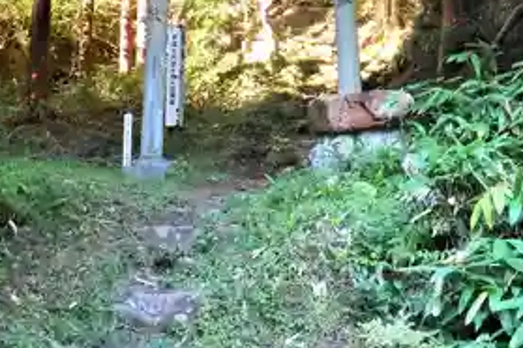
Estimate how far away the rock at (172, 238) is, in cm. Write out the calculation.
Opposite edges: (142, 236), (194, 238)
Real span ≈ 34.1 cm
Span in the image = sqrt((194 - 142)^2 + (238 - 236)^2) = 52 px
Focal length ≈ 800 px
Distance from the camera = focal length * real span / span in the image = 800 * 34.1 / 52 = 524.6 cm
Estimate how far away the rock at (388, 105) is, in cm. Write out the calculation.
Opposite edges: (367, 105), (413, 105)
Real span ≈ 33.6 cm
Span in the image = 413 - 367 = 46 px
Distance from the camera = focal length * real span / span in the image = 800 * 33.6 / 46 = 584.3 cm
